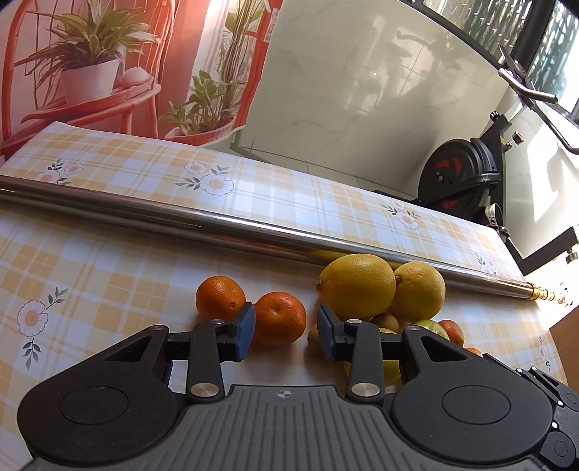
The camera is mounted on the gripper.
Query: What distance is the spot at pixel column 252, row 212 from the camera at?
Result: Roughly 11.1 inches.
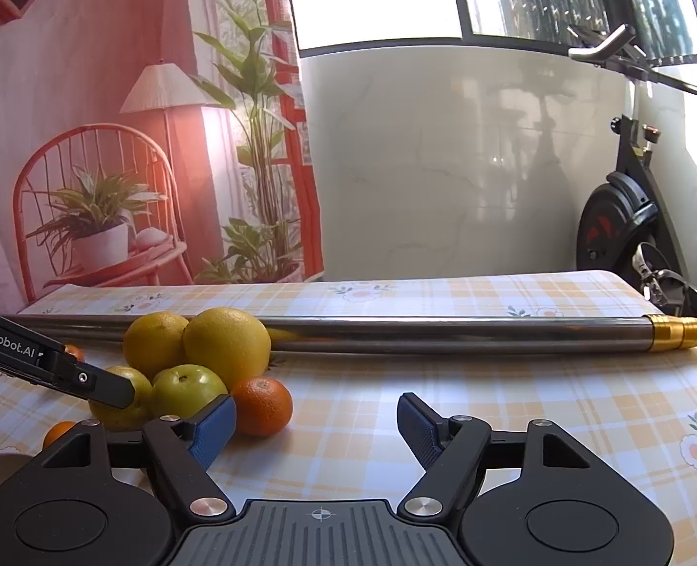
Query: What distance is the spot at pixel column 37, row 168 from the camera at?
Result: Roughly 20.7 inches.
